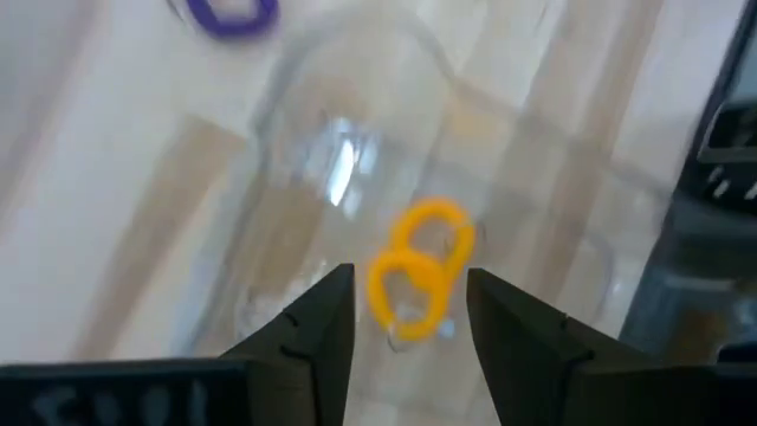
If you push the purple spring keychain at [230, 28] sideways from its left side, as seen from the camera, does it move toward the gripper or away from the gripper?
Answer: Toward the gripper
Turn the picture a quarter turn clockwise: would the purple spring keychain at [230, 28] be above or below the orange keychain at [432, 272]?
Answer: Above
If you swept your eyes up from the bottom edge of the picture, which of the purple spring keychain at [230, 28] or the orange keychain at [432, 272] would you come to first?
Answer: The orange keychain
